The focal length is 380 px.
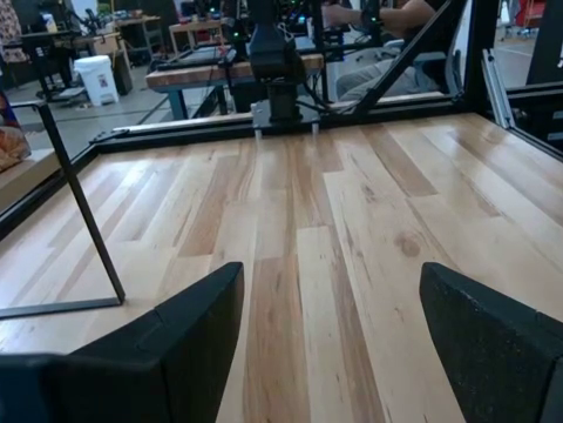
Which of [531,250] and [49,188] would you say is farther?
[49,188]

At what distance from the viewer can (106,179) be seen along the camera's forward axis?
634mm

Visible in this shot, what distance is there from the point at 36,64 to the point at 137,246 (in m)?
4.675

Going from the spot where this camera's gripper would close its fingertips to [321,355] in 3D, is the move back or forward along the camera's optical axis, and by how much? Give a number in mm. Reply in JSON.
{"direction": "forward", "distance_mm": 162}

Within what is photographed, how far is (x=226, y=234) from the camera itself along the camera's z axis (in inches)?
17.02

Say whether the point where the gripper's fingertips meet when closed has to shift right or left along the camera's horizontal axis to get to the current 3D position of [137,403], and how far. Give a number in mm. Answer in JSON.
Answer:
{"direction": "left", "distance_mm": 36}

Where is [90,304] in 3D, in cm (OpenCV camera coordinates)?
(-17.3, 8.5, 35.3)

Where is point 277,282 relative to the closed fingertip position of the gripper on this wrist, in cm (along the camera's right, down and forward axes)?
(-2.0, 4.5, 23.9)

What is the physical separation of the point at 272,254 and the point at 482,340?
31.8 centimetres

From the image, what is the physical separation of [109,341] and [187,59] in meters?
2.017

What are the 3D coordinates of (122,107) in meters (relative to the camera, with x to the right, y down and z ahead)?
(-1.802, -1.180, 4.421)

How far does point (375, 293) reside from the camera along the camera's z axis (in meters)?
0.317

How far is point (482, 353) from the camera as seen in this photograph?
0.243ft

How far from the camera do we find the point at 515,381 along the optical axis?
64mm

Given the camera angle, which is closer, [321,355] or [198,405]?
[198,405]

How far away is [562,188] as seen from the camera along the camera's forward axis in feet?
1.397

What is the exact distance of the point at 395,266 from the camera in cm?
34.5

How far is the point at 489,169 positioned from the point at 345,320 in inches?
13.13

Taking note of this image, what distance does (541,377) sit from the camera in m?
0.058

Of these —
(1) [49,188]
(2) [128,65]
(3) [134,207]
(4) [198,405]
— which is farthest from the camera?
(2) [128,65]

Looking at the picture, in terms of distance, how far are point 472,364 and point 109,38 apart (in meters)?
5.106

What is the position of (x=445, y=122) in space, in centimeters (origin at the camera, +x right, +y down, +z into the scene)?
(29.9, -16.1, 67.7)

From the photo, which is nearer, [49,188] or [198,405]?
[198,405]

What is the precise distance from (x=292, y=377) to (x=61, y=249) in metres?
0.331

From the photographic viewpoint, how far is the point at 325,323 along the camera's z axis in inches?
11.65

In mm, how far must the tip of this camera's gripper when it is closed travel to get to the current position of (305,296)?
224

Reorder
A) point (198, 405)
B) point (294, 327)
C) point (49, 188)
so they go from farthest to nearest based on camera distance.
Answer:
point (49, 188) > point (294, 327) > point (198, 405)
